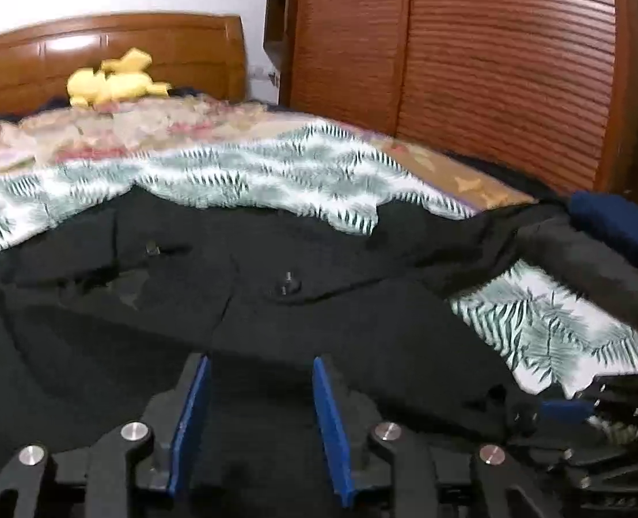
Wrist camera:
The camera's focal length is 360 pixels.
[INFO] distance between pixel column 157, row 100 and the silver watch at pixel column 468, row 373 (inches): not in frame
[INFO] coat (x, y): column 151, row 350
[INFO] camera depth of pixel column 228, row 453 (inches): 5
[INFO] depth of the slatted wardrobe at pixel column 497, row 34 (inches): 27
